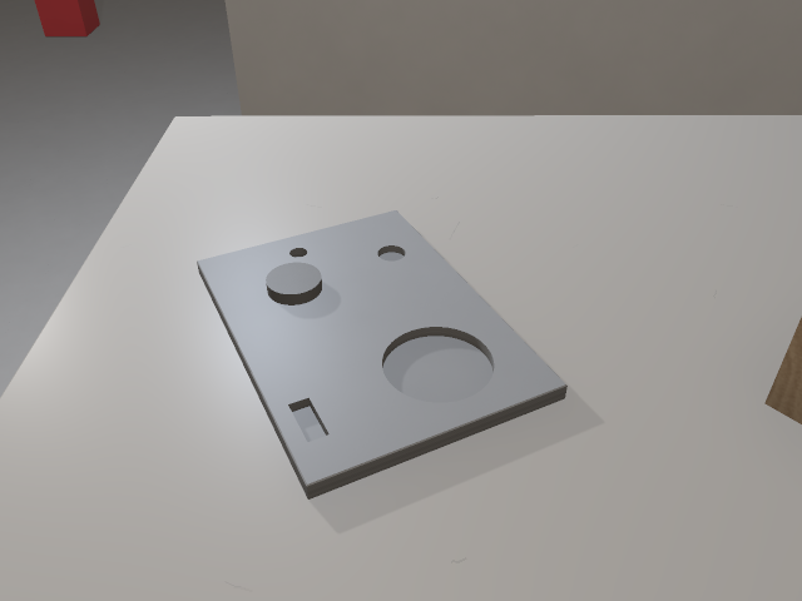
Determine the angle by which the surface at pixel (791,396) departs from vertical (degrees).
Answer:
0
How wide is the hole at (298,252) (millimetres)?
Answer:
9
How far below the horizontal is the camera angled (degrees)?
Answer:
37
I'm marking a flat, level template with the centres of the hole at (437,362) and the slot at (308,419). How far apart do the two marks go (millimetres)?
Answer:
62
